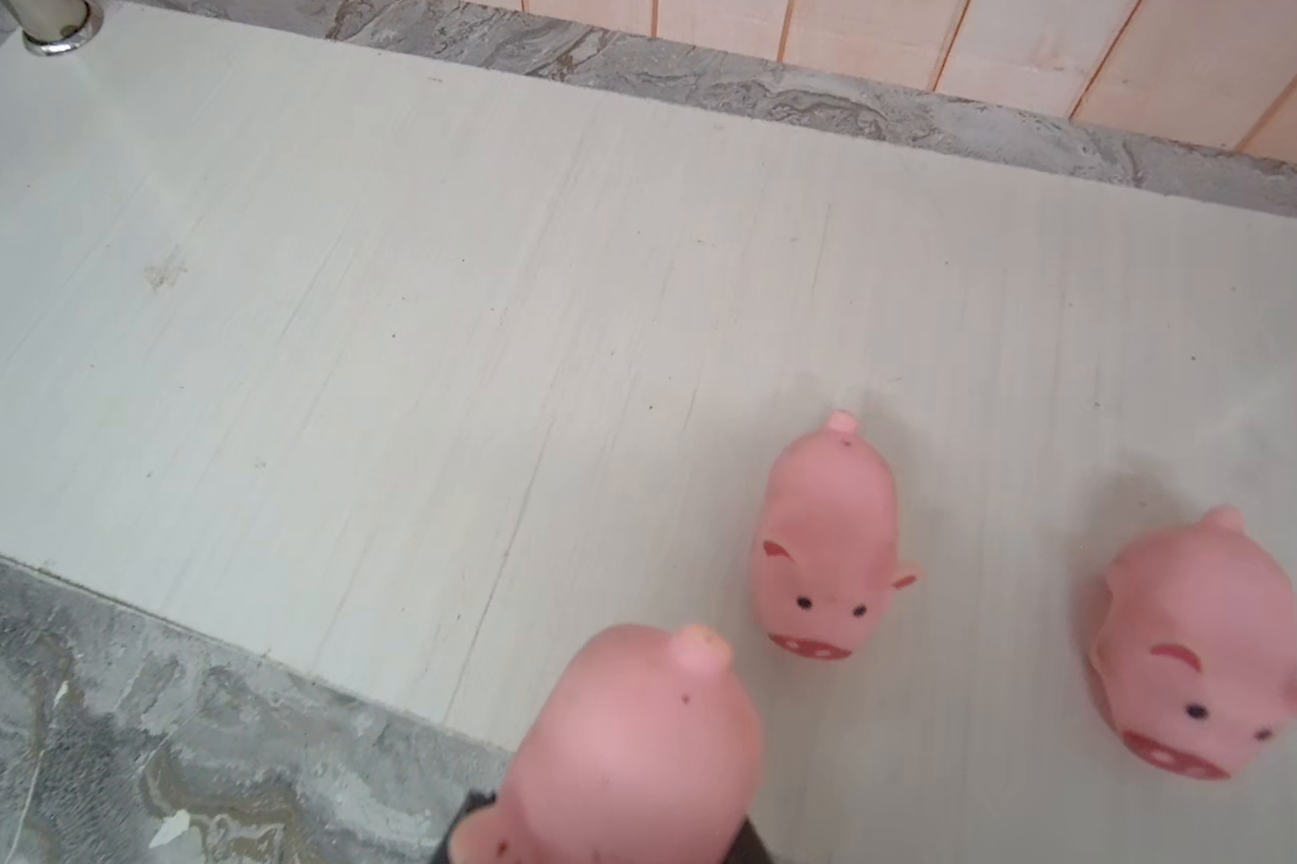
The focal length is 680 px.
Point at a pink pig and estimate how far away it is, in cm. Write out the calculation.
Location: (587, 860)
Endpoints: (499, 796), (726, 850)
Apparent span = √((726 - 499)² + (850 - 796)²) = 233 px
Actual span ≈ 2.6 cm
Distance = focal length · actual span / apparent span = 680 · 2.6 / 233 = 7.6 cm
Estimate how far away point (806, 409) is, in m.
0.187
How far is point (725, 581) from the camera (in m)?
0.170
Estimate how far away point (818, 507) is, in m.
0.148
